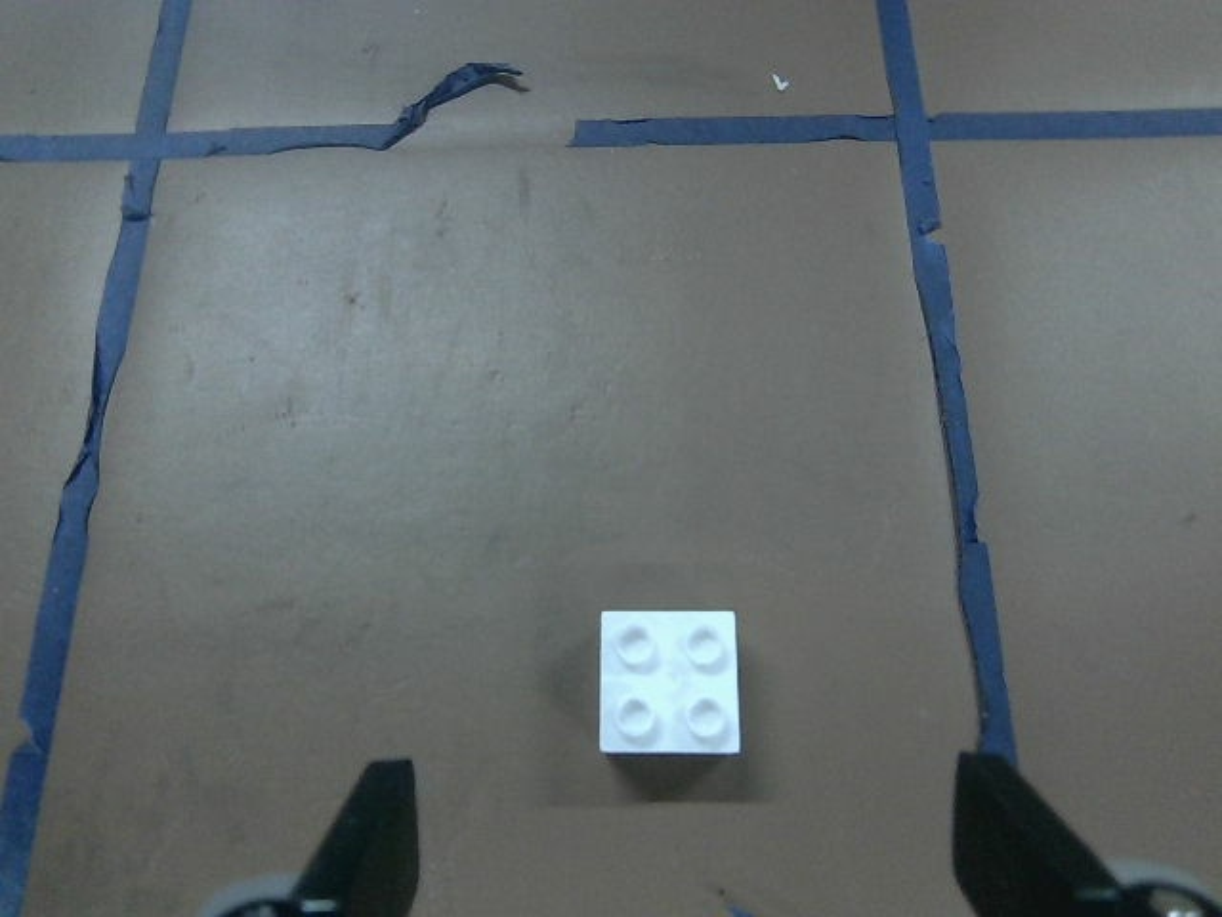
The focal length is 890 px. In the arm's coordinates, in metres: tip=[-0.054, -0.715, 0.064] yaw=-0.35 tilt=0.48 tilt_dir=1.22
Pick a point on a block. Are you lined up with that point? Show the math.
Block: pixel (669, 669)
Where the gripper would land: (666, 785)
Gap right in the image ≈ 0.001 m
Gap up in the image ≈ 0.025 m
Image right, in the arm's axes = (cos(yaw), sin(yaw)) = (cos(-0.35), sin(-0.35)) = (0.939, -0.343)
Image up, in the arm's axes = (-sin(yaw), cos(yaw)) = (0.343, 0.939)
Move = gap right × image right + gap up × image up = 0.001 × (0.939, -0.343) + 0.025 × (0.343, 0.939) = (0.010, 0.023) m
Target = tip + move = (-0.054, -0.715) + (0.010, 0.023) = (-0.044, -0.692) m
Length of the move = √(0.010² + 0.023²) = 0.025 m
Lined up (within 0.02 m)? 0.025 ≥ 0.02, so no
